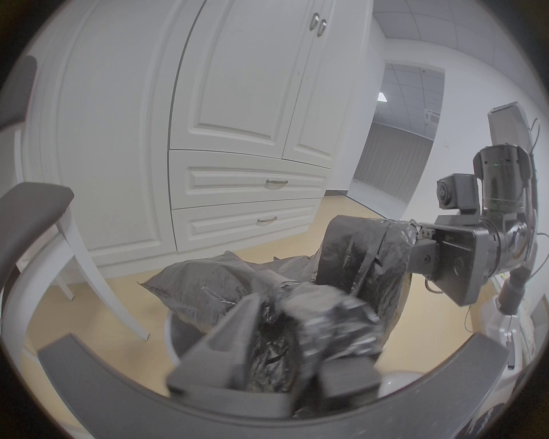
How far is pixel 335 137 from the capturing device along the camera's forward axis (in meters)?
0.68

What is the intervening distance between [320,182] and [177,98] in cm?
73.2

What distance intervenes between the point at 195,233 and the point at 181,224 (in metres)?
0.07

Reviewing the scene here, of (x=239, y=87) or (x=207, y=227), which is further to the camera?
(x=207, y=227)

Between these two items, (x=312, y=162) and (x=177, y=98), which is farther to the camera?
(x=312, y=162)

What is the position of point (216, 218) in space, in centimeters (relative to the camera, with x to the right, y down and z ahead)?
(-21.0, -0.7, 53.0)

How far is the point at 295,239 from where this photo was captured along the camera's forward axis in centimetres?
90.2

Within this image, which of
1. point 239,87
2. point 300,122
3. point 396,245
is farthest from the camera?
point 300,122

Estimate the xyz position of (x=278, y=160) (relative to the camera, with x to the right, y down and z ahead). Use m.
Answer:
(0.019, -0.232, 0.555)

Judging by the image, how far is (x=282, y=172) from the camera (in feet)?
1.96

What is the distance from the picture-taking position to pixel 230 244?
0.65 m

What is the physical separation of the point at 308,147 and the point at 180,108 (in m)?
0.52

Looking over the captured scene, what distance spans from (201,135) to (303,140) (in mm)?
410

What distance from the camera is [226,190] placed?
49.6cm

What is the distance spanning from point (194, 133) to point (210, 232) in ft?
1.16

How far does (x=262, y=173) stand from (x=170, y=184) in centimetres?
31.6

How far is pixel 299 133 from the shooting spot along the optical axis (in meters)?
0.54

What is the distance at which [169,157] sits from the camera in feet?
1.08

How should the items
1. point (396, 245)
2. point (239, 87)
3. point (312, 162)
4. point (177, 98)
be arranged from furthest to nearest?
1. point (312, 162)
2. point (239, 87)
3. point (177, 98)
4. point (396, 245)

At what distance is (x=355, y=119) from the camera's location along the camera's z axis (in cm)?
148.7

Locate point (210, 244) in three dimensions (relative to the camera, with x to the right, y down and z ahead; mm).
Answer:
(-258, 101, 576)

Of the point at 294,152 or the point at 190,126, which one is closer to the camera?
the point at 190,126

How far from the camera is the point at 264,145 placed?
0.49m
